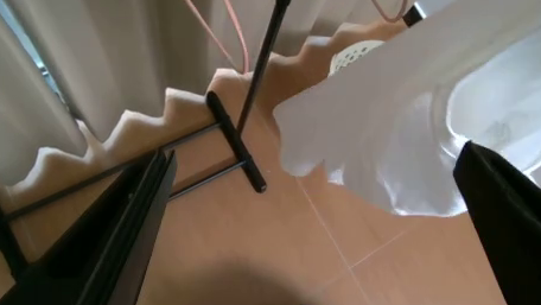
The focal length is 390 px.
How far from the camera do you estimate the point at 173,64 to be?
1.223 meters

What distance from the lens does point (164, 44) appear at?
112.1cm

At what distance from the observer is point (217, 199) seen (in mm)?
1309

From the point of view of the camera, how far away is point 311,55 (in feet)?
5.192

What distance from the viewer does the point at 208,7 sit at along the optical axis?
0.963m

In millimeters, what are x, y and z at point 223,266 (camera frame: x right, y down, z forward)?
(-149, 367, 1238)

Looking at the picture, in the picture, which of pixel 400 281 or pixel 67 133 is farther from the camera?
pixel 400 281

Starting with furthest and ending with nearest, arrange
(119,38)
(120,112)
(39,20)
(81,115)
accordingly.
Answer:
(120,112) → (81,115) → (119,38) → (39,20)

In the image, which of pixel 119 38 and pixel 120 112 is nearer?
pixel 119 38

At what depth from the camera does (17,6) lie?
66.3 centimetres

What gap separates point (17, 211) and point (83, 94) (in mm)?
471

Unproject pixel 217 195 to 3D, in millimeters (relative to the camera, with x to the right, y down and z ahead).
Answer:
(-175, 145, 1314)

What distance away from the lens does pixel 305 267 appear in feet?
4.228

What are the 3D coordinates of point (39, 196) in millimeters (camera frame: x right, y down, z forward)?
(-705, 136, 1208)

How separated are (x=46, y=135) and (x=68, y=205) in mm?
229

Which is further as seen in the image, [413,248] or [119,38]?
[413,248]

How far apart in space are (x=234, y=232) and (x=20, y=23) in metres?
0.821

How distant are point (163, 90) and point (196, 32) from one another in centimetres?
26.8

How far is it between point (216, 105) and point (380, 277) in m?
0.837

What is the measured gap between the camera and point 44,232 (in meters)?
1.173

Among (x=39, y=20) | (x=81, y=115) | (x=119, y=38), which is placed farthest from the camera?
(x=81, y=115)

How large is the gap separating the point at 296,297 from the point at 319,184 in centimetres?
39.9

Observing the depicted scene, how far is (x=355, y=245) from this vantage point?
1349 millimetres
